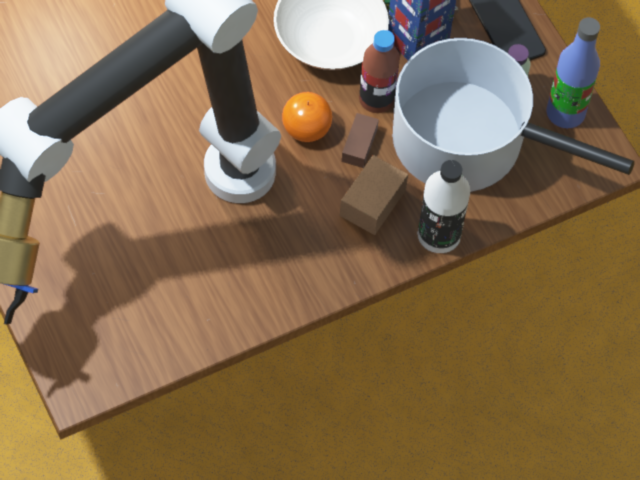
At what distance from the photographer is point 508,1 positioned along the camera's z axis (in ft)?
10.45

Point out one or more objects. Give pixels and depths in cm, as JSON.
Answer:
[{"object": "bowl", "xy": [329, 30], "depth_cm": 315.2}]

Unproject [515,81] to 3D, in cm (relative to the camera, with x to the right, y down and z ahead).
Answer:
(29.1, -23.6, 303.4)

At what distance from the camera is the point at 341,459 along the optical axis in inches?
141.72

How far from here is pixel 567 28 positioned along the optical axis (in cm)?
404.7

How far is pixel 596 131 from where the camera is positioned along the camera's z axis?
10.134ft

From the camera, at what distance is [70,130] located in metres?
2.67

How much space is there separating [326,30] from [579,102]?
413 mm

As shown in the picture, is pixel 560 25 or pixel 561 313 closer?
pixel 561 313

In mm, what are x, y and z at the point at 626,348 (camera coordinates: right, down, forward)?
(559, 198, 3722)

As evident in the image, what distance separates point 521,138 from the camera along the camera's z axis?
298.5cm

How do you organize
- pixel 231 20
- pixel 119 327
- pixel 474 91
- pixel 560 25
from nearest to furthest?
pixel 231 20 < pixel 119 327 < pixel 474 91 < pixel 560 25

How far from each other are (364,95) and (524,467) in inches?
34.43

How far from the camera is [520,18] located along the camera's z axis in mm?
3170

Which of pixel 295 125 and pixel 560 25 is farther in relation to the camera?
pixel 560 25

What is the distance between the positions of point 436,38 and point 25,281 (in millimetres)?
781

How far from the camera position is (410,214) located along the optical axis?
3.01m

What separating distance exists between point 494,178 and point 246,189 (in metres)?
0.37
